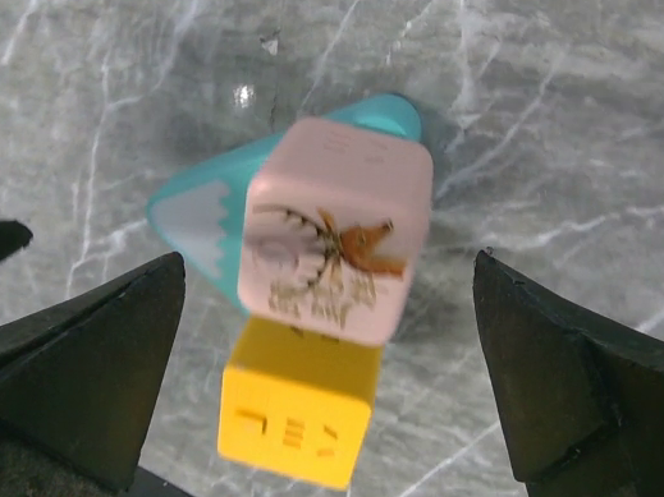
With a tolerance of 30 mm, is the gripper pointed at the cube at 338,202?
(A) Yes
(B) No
A
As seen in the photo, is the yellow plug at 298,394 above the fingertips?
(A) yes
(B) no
B
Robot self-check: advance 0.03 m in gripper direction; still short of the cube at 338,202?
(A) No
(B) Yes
A
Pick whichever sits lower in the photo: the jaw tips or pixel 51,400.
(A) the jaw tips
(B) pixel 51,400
B
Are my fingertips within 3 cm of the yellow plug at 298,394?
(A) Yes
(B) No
B
